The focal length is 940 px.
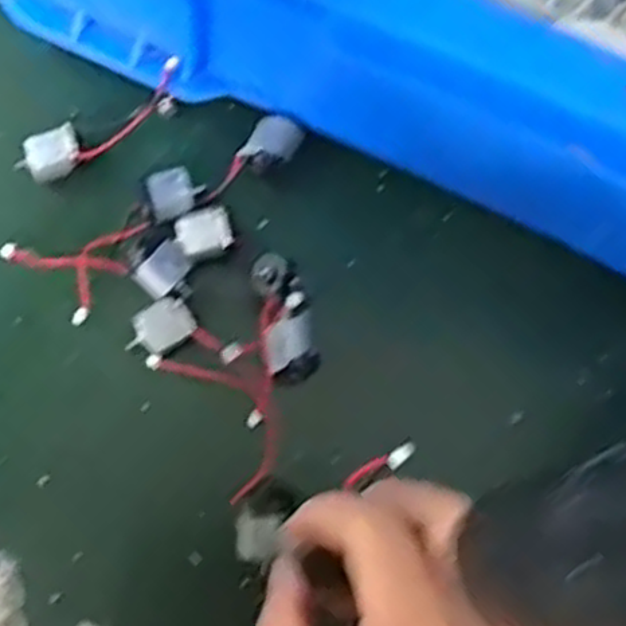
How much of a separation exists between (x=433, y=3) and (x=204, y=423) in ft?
0.62

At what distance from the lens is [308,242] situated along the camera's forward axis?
1.302 feet

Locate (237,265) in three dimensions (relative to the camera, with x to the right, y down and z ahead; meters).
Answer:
(-0.033, -0.020, 0.395)

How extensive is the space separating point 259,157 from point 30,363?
0.13 meters

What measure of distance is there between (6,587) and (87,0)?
0.24m

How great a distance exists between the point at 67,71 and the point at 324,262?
5.52 inches

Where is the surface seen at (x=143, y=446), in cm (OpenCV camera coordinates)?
(-6.9, 5.4, 37.2)

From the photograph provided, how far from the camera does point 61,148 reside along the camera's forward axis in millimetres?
379

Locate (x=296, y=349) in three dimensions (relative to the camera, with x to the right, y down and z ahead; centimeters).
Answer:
(-0.7, 1.4, 36.8)

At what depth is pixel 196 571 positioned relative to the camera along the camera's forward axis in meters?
0.37

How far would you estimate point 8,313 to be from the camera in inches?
14.97

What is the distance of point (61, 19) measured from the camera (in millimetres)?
377

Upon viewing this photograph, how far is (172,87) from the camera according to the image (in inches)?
15.02

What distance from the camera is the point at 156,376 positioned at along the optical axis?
0.38m

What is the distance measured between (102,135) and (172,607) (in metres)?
0.19

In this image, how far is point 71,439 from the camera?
1.216 ft

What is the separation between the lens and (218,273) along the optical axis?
394 millimetres
